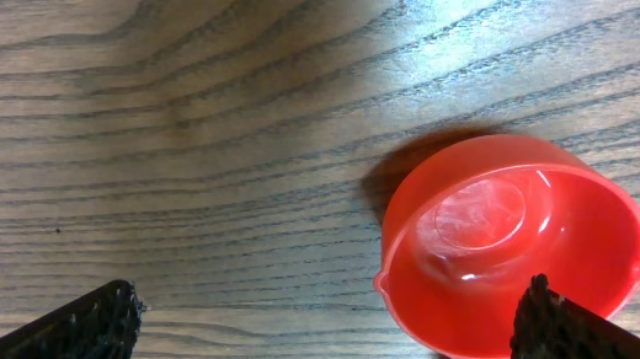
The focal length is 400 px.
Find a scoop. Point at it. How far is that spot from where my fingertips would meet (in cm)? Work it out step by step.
Where the fingertips would meet: pixel (329, 304), depth ≈ 9.5 cm
Scoop: pixel (506, 213), depth ≈ 12.1 cm
Forward = object depth − fingertip depth = 12.1 − 9.5 = 2.6 cm
Right of the fingertips ≈ 5.3 cm
Down from the fingertips ≈ -1.8 cm
Total distance = √(forward² + right² + down²) = √(2.6² + 5.3² + (-1.8)²) = 6.2 cm
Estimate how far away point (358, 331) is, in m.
0.146
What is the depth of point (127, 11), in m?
0.112
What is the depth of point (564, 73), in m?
0.111
